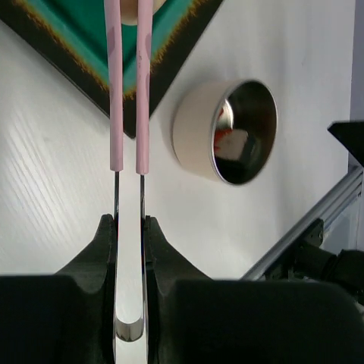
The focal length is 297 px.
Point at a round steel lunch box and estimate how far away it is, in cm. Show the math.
Position in the image: (194, 136)
Endpoints: (224, 80), (224, 181)
Apparent size = 181 - 80 = 101 px
True size: about 11.3 cm
Distance = focal length * true size / apparent size = 297 * 11.3 / 101 = 33.2 cm
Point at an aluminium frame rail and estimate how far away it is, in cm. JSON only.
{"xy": [298, 230], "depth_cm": 58.6}
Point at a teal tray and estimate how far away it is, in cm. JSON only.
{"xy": [73, 31], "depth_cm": 24.0}
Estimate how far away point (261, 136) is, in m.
0.361
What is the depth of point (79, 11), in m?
0.242
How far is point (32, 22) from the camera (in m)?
0.213
